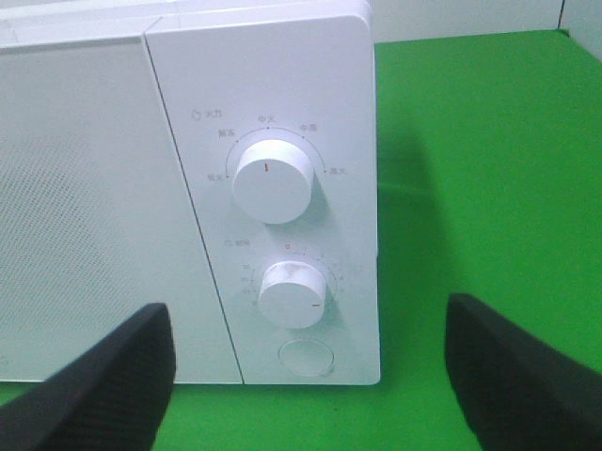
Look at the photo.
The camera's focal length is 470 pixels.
Q1. Suppose you drive the end effector forward by 8.3 centimetres. Would you still come up short of the round button at pixel 305,356? Write 1 for yes and 0 for no.
A1. 1

Q2. Calculate the end-effector-frame translation, excluding approach, that aligns the gripper with the round button at pixel 305,356. Roughly is fine. Spell it out.
A2. one centimetre right, twelve centimetres down

